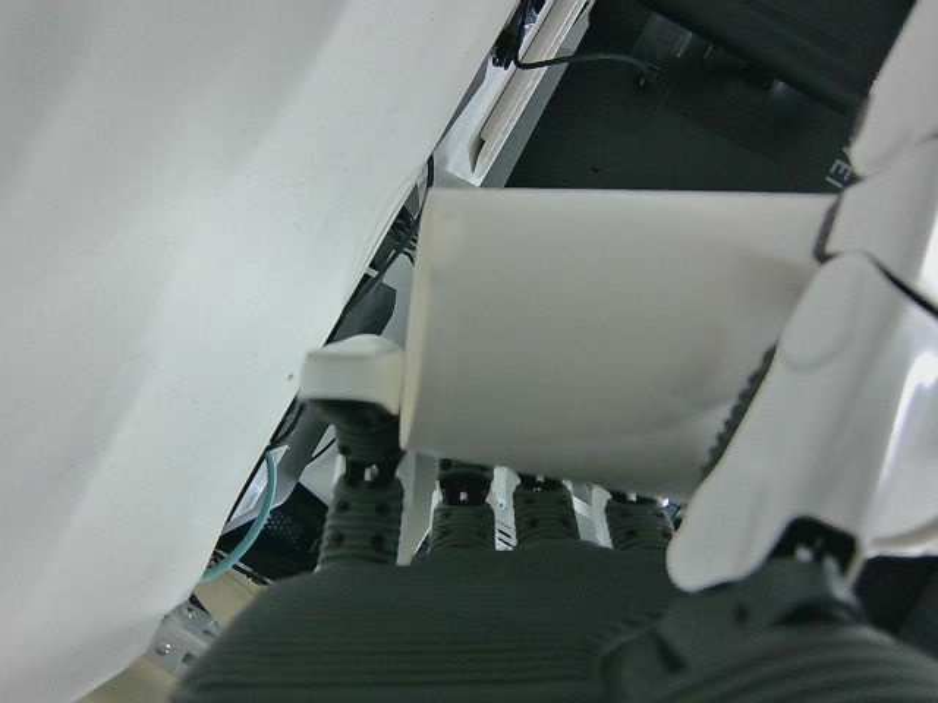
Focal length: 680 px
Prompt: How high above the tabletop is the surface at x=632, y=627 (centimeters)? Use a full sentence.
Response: Measured up from the tabletop, the surface at x=632, y=627 is at 15.0 centimetres.

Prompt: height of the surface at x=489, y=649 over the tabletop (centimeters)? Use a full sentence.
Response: Measured up from the tabletop, the surface at x=489, y=649 is at 13.6 centimetres.

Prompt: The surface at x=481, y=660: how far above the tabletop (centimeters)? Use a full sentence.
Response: Measured up from the tabletop, the surface at x=481, y=660 is at 13.5 centimetres.

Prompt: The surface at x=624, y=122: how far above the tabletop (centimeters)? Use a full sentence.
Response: Measured up from the tabletop, the surface at x=624, y=122 is at 9.1 centimetres.

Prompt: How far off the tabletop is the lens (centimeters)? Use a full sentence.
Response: The camera is 12.2 centimetres above the tabletop.

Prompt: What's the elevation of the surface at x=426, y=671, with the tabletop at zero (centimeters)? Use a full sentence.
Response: Relative to the tabletop, the height of the surface at x=426, y=671 is 13.0 centimetres.

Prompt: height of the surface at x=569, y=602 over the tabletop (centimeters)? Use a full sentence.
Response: Measured up from the tabletop, the surface at x=569, y=602 is at 14.3 centimetres.

